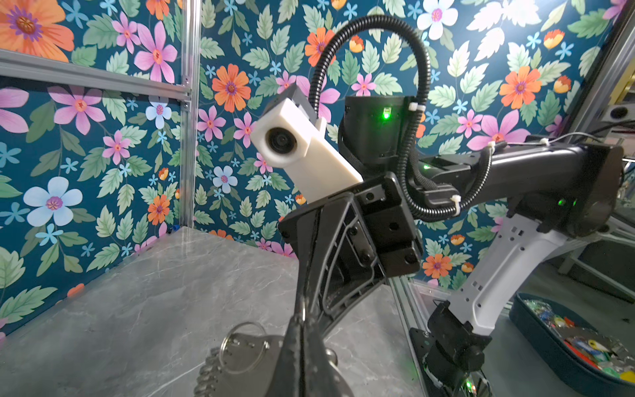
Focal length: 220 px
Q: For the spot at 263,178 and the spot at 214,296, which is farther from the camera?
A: the spot at 263,178
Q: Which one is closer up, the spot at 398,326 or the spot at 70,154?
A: the spot at 70,154
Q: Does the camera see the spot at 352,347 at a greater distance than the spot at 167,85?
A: no
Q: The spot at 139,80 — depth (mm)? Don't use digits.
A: four hundred eighty-six millimetres
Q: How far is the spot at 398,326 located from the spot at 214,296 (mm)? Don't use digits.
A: four hundred sixty millimetres
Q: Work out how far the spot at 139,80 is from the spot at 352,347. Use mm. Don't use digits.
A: seven hundred eighteen millimetres
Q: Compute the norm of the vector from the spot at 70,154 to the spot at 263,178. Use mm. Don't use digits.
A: four hundred thirty-eight millimetres
